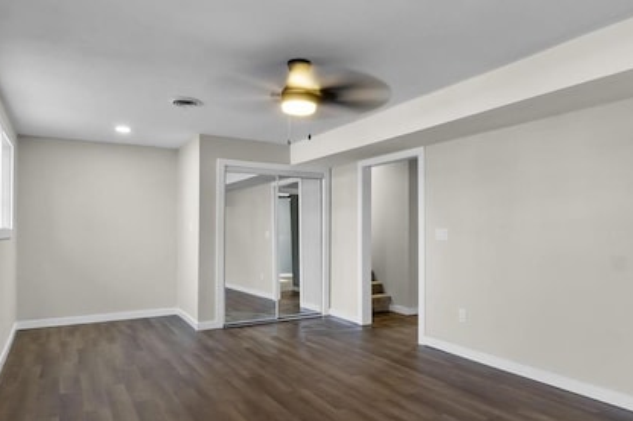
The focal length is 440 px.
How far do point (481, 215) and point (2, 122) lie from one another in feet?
14.7

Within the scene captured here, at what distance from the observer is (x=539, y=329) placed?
3.61 metres

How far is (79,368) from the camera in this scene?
3955mm

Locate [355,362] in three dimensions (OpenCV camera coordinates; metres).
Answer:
(0.37, 1.46, 4.11)

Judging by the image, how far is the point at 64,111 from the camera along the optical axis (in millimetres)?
4552

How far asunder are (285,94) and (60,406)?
2.73 meters

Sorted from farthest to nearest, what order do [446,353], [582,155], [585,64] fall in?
[446,353] > [582,155] > [585,64]

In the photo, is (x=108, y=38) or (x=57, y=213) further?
(x=57, y=213)

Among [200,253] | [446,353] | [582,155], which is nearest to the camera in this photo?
[582,155]

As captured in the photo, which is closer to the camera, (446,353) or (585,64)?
(585,64)

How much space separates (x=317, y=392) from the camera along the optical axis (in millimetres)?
3313

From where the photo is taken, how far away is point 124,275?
6149 mm

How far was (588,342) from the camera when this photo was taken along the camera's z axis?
326 cm

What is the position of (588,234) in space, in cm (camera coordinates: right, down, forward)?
(209, 19, 333)

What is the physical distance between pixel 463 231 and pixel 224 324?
10.4 ft

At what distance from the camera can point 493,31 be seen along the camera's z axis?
2754 millimetres

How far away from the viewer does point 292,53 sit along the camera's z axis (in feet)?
10.0

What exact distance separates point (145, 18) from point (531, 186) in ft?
10.4

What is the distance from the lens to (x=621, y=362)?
10.0ft

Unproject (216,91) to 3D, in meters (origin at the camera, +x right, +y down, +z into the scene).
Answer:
(-0.85, -1.01, 3.88)

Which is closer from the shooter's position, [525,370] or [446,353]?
[525,370]

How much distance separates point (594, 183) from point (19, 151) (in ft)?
20.6

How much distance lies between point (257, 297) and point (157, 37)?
4518 mm
